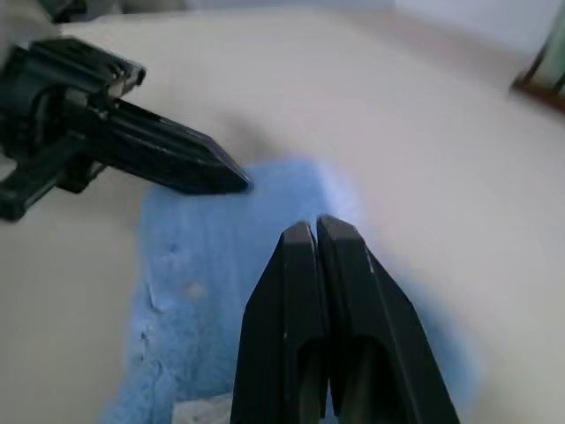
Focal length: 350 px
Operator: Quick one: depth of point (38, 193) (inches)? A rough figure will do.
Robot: 5
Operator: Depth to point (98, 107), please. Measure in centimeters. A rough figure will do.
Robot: 14
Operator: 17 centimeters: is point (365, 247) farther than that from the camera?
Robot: nope
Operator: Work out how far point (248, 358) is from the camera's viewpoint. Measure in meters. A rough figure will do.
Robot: 0.06
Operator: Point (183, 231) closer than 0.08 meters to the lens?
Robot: nope
